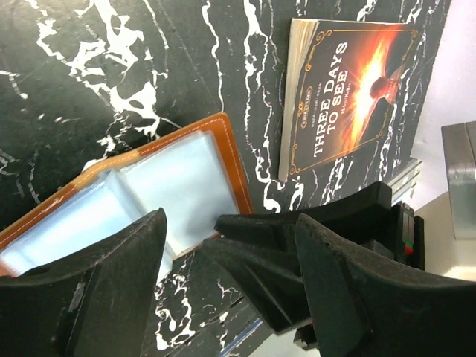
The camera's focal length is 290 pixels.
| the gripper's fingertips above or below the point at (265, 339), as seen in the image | above |
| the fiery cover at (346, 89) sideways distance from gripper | right: 5 in |
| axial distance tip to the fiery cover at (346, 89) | 7 in |
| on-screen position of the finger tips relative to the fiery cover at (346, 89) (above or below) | below |
